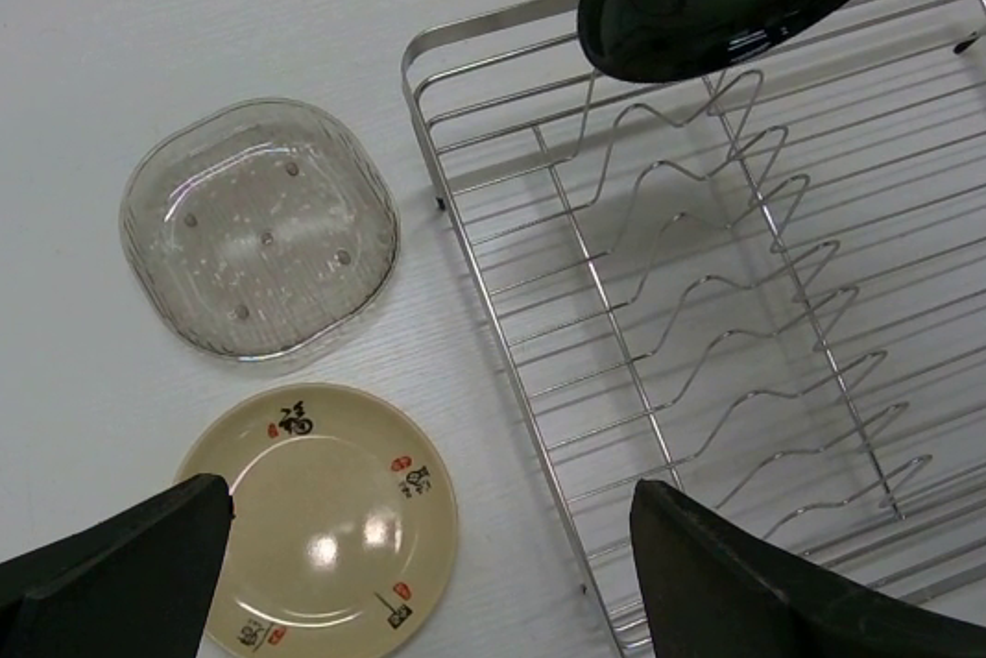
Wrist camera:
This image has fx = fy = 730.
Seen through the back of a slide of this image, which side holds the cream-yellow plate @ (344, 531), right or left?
Right.
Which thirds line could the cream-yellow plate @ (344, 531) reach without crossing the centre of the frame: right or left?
Left.
